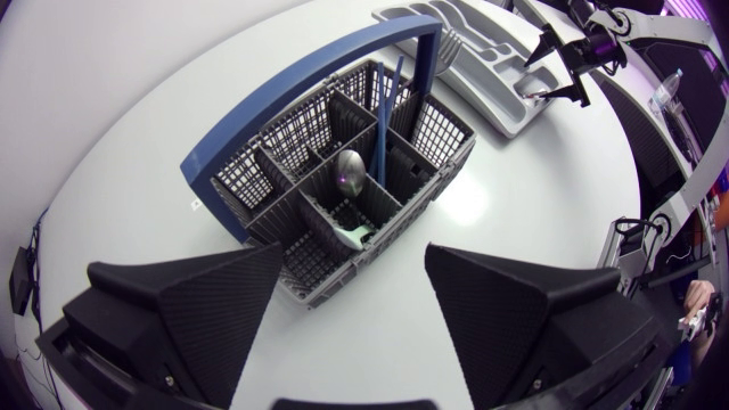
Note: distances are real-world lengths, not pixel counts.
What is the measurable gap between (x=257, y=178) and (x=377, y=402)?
0.964 feet

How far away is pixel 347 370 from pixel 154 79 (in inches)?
27.01

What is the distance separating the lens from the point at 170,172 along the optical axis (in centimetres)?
34.5

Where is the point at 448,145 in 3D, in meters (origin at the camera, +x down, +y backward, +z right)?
(-0.044, -0.268, 0.104)

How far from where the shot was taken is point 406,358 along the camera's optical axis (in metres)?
0.241

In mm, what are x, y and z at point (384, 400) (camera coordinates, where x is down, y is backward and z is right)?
(244, -217, 35)

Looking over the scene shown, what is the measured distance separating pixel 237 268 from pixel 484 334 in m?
0.081

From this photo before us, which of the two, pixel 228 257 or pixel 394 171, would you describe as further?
pixel 394 171

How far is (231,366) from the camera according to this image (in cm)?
6.4

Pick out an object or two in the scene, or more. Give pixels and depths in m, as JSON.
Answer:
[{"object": "metal spoon", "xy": [350, 171], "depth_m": 0.213}]

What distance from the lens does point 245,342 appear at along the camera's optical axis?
0.076 metres

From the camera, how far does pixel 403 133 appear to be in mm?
297

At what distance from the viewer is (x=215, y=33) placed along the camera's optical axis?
0.480 meters

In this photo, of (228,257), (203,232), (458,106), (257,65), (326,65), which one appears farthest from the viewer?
(257,65)

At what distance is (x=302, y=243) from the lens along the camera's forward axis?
29.3cm

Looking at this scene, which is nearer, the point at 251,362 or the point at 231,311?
the point at 231,311

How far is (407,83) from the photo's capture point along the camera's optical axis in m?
0.254

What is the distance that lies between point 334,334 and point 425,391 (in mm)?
131
